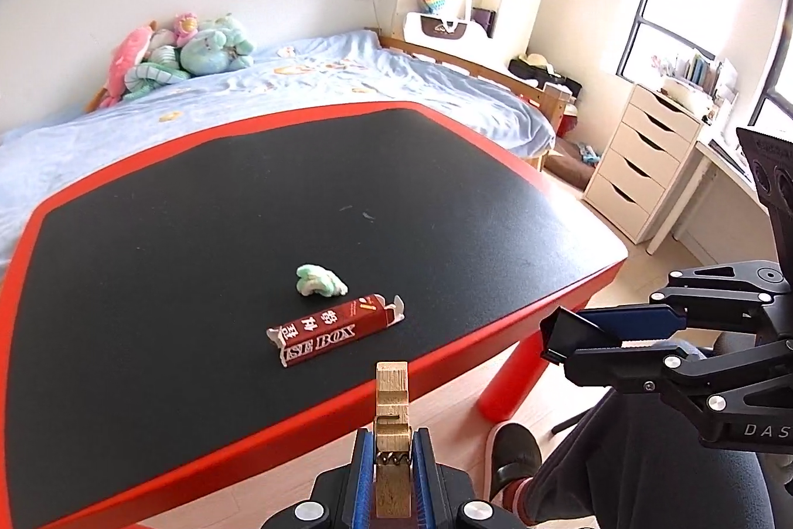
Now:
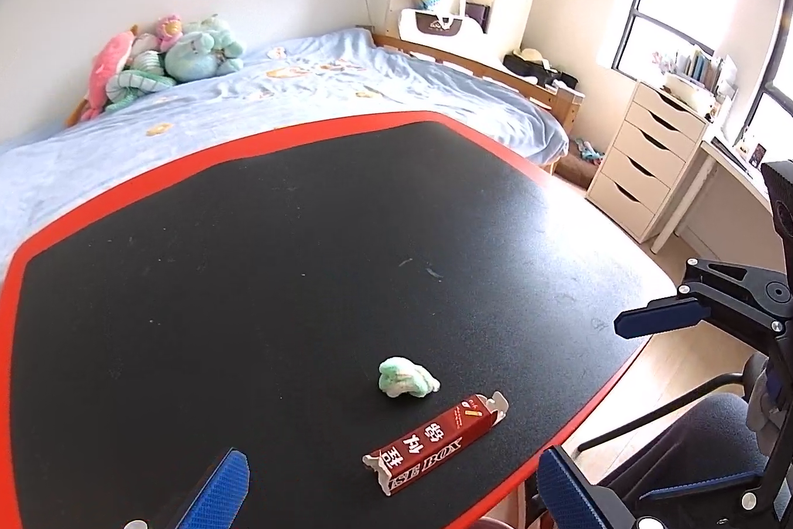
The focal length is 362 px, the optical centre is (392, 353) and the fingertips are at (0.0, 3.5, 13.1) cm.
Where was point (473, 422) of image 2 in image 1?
[367, 314]
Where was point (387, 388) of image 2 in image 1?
[301, 287]
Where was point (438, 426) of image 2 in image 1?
[334, 312]
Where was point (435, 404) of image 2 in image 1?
[339, 301]
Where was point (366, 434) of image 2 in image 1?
[278, 320]
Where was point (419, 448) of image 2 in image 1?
[314, 327]
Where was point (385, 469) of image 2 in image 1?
[282, 340]
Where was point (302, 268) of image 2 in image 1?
[261, 212]
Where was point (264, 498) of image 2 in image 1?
[180, 359]
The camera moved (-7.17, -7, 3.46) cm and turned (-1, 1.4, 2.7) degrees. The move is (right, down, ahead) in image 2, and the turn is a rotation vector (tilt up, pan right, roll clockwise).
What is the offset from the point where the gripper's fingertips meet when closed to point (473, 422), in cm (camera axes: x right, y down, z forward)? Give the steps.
In image 1: (367, 314)
Lens distortion: small
Without the rotation = (367, 314) rotated by (1, -1.4, -2.7) degrees = (356, 309)
Shift in x = 356 - 473 = -117 px
Pixels from centre = 356 - 392 = -36 px
Depth = (focal length * move right - pixels from centre * move ahead) / shift = (362 * (-7.17) - (-36) * 3.46) / (-117) = (-2595.54 - (-124.56)) / (-117) = -2470.98 / (-117) = 21.1 cm
Right of the camera ~ 4.9 cm
Down from the camera ~ 4.2 cm
From the fingertips = (right, down, depth) - fingertips = (4.9, 4.2, 21.1) - (0.0, 3.5, 13.1) = (4.9, 0.7, 8.0) cm
Between the fingers? no
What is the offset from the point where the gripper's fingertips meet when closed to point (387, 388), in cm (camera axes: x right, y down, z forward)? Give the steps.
In image 1: (301, 287)
Lens distortion: small
Without the rotation = (301, 287) rotated by (1, -1.4, -2.7) degrees = (288, 285)
Shift in y = 285 - 388 = -103 px
Pixels from centre = 285 - 353 = -68 px
Depth = (focal length * move down - pixels from centre * move ahead) / shift = (362 * (-7) - (-68) * 3.46) / (-103) = (-2534 - (-235.28)) / (-103) = -2298.72 / (-103) = 22.3 cm
Right of the camera = (x - centre x) * depth / focal length = (387 - 392) * 22.3 / 362 = -0.3 cm
Down from the camera = (y - centre y) * depth / focal length = (388 - 353) * 22.3 / 362 = 2.2 cm
From the fingertips = (right, down, depth) - fingertips = (-0.3, 2.2, 22.3) - (0.0, 3.5, 13.1) = (-0.3, -1.3, 9.2) cm
Between the fingers? no
